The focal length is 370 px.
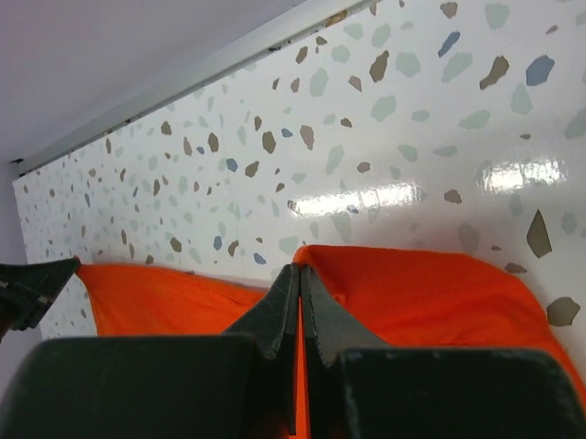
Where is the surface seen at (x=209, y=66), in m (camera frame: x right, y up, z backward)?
(-0.078, 0.143, -0.351)

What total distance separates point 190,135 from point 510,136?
289 mm

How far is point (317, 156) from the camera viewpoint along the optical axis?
0.955 ft

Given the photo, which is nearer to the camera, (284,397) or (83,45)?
(284,397)

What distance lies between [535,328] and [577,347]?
23 mm

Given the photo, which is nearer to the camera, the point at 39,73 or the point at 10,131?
the point at 39,73

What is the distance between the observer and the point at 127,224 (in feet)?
1.57

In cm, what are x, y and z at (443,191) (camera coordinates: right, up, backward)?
(9.7, 1.8, -23.6)

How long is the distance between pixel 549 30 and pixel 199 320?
1.248ft

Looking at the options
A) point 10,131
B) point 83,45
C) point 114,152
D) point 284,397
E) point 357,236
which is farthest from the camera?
point 10,131

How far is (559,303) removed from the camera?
0.20 m

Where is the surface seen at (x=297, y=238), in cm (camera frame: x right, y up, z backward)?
(0.4, -1.6, -31.3)

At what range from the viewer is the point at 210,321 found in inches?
15.49

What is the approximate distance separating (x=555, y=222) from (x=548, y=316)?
55 mm

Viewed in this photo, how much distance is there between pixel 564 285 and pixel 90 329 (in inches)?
24.70

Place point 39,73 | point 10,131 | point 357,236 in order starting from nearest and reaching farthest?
point 357,236, point 39,73, point 10,131

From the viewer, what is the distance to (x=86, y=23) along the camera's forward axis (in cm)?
26.9

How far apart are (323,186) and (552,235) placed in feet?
0.51

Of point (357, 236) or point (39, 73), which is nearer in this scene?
point (357, 236)

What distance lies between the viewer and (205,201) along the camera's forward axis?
0.38 m

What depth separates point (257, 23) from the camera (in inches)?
11.73

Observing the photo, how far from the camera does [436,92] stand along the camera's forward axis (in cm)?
23.1

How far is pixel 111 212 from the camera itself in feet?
1.64
